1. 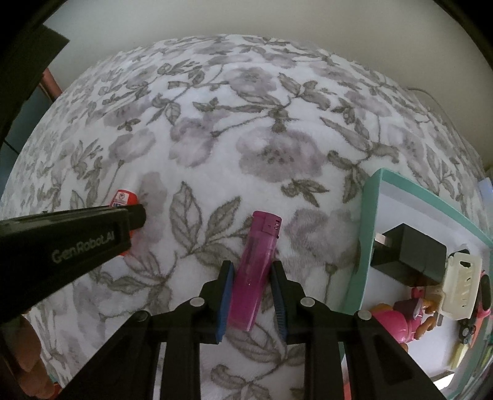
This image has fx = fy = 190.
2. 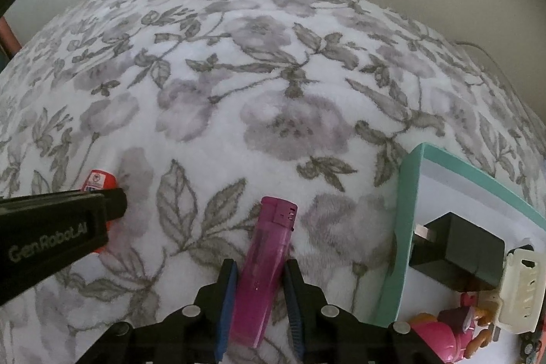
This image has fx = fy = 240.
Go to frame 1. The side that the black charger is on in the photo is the right.
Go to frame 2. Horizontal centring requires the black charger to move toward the left.
